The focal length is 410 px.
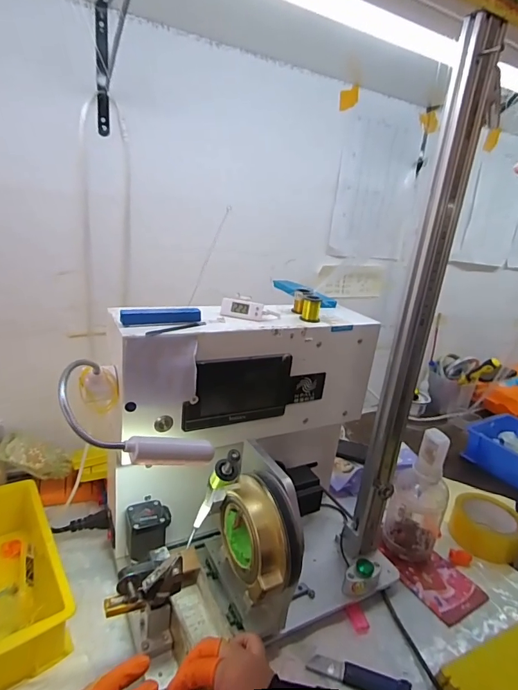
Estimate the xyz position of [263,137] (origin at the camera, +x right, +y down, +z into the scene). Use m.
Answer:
(0.007, -0.369, 0.733)

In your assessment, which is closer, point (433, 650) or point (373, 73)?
point (433, 650)

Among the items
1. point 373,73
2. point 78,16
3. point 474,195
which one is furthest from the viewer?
point 474,195

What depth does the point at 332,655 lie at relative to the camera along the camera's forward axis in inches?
18.22

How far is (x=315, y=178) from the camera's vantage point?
79.2cm

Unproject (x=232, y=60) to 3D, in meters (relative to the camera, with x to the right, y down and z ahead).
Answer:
(-0.042, -0.456, 0.659)

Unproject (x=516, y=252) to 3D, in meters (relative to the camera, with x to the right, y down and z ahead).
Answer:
(0.699, -0.250, 1.117)

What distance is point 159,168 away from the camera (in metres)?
0.67

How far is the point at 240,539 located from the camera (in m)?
0.45

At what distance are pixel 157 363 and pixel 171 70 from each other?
18.85 inches

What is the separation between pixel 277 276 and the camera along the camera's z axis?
0.82 m

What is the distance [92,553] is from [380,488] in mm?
404

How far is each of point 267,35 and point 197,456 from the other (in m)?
0.66

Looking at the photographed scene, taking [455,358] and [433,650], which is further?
[455,358]

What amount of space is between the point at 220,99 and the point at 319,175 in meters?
0.23

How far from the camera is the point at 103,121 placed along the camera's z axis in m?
0.60

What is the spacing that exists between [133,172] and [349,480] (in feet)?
2.06

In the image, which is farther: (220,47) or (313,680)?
(220,47)

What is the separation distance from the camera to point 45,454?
0.63 meters

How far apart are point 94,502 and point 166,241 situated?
1.478ft

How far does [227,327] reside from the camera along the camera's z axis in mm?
460

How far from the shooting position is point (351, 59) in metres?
0.72

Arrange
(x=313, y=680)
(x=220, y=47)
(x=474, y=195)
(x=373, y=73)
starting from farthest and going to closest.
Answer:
(x=474, y=195) → (x=373, y=73) → (x=220, y=47) → (x=313, y=680)
